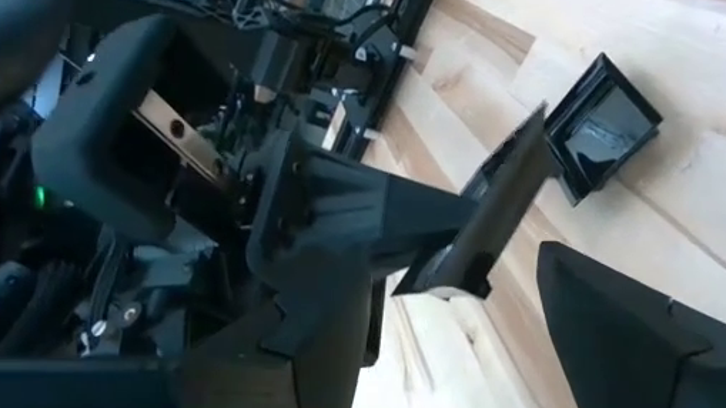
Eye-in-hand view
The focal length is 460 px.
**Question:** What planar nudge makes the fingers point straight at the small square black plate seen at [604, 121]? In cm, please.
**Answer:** 9.1 centimetres right and 0.3 centimetres up

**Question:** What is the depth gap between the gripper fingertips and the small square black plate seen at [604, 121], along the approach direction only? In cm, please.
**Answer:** 14.8 centimetres

